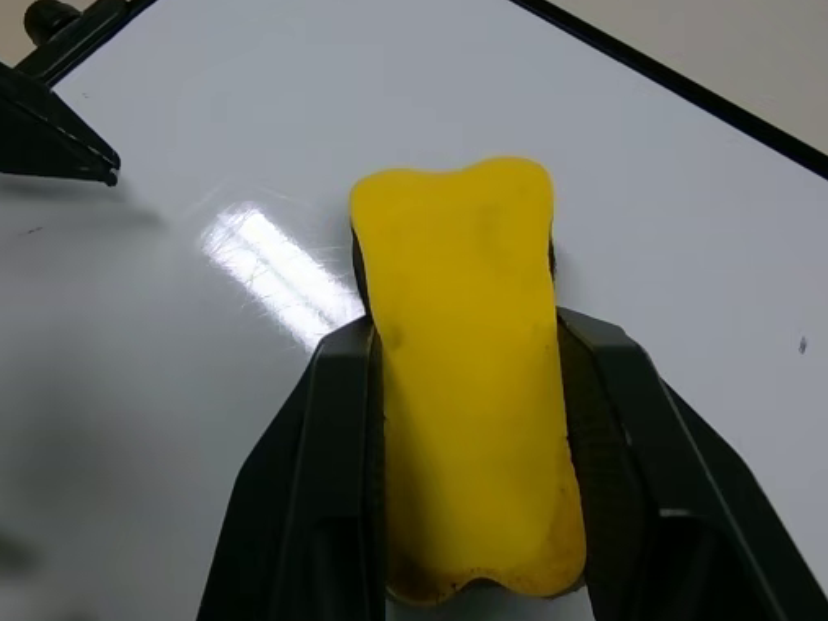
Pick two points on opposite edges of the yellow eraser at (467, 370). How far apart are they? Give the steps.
Actual size ≈ 6.3 cm
Opposite edges: (449, 171), (486, 580)
Apparent size = √((486 - 449)² + (580 - 171)²) = 411 px
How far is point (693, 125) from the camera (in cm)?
12.7
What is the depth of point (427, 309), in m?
0.099
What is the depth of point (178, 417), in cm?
11.3
